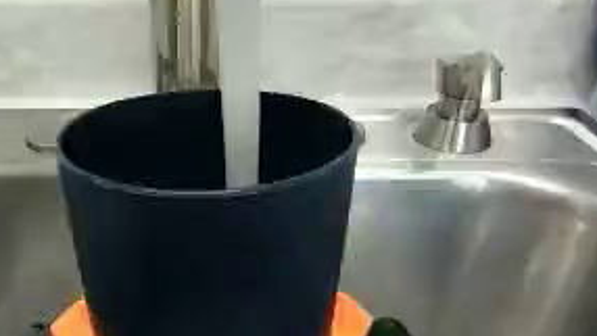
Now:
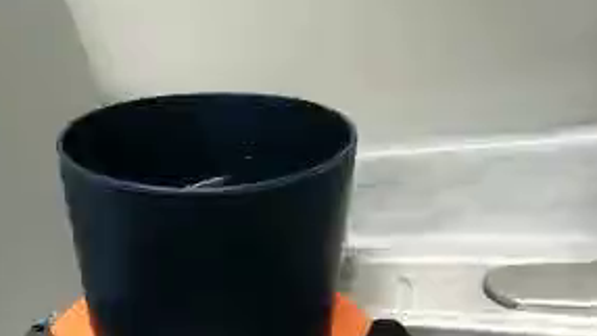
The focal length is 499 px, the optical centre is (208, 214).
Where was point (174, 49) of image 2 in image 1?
out of view
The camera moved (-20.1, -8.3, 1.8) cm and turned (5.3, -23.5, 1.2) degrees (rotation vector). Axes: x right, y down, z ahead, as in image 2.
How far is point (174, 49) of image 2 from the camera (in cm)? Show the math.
In image 1: out of view, so can't triangulate
Depth by eye ≈ 53.3 cm
